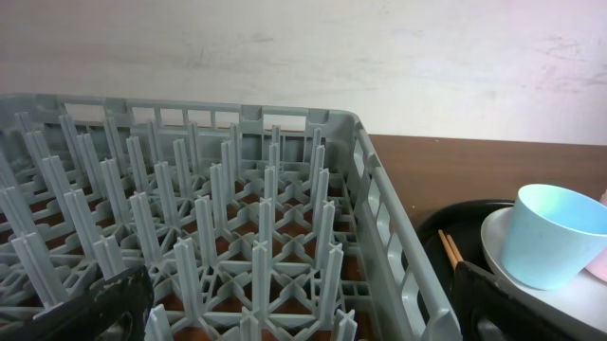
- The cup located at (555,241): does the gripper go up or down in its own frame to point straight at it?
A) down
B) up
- A) down
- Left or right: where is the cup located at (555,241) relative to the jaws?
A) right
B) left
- A) right
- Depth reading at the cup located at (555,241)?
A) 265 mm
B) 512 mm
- A) 265 mm
